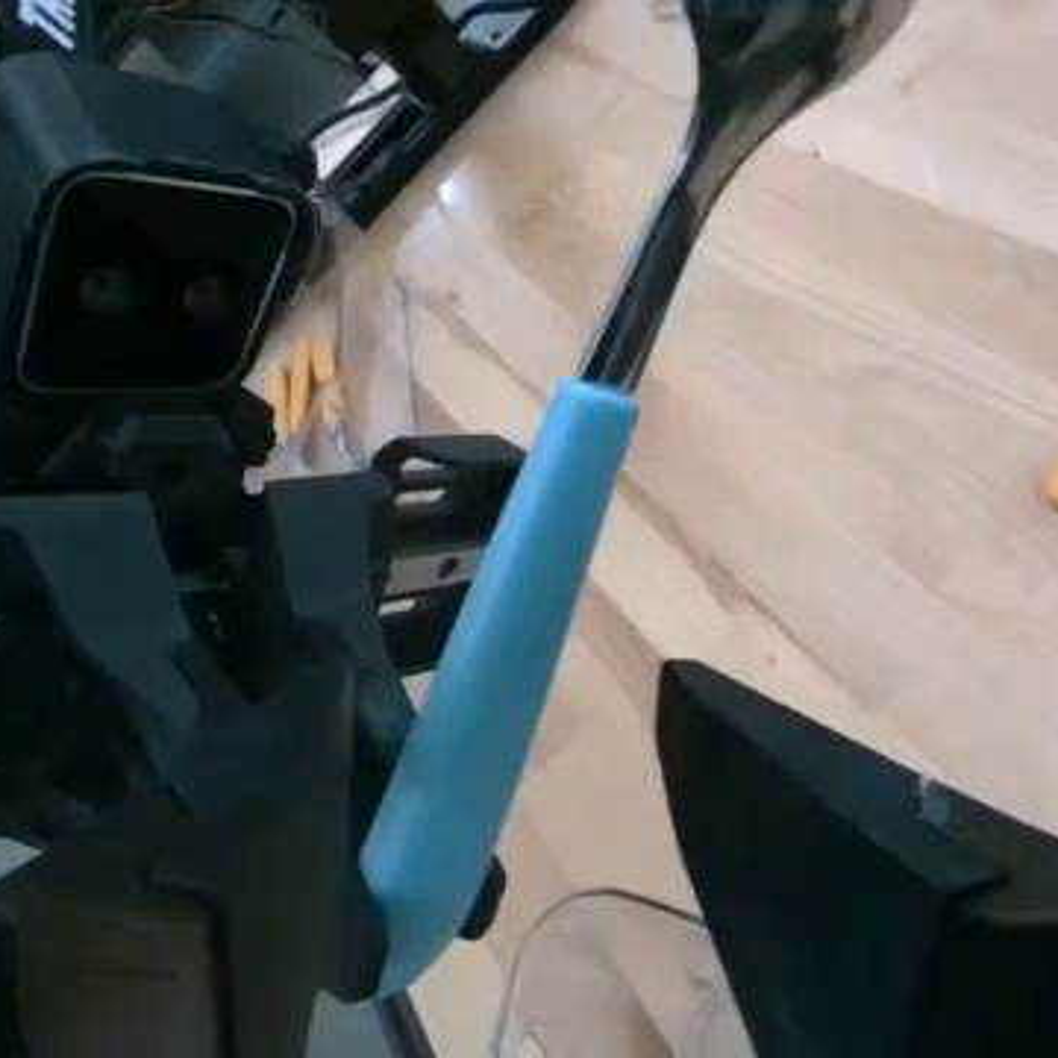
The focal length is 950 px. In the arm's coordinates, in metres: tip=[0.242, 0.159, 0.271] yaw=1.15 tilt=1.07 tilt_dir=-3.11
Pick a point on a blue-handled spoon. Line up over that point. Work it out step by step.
Blue-handled spoon: at (501, 633)
Spot straight below the gripper: (1011, 962)
Gap right in the image: about 0.001 m
Gap up in the image: about 0.007 m
Image right, in the arm's axes = (cos(yaw), sin(yaw)) = (cos(1.15), sin(1.15)) = (0.408, 0.913)
Image up, in the arm's axes = (-sin(yaw), cos(yaw)) = (-0.913, 0.408)
Move = gap right * image right + gap up * image up = 0.001 * (0.408, 0.913) + 0.007 * (-0.913, 0.408) = (-0.006, 0.004) m
Target = tip + move = (0.242, 0.159) + (-0.006, 0.004) = (0.236, 0.163) m
Length of the move = sqrt((-0.006)^2 + 0.004^2) = 0.007 m
Lined up already (within 0.02 m)? 0.007 < 0.02, so yes
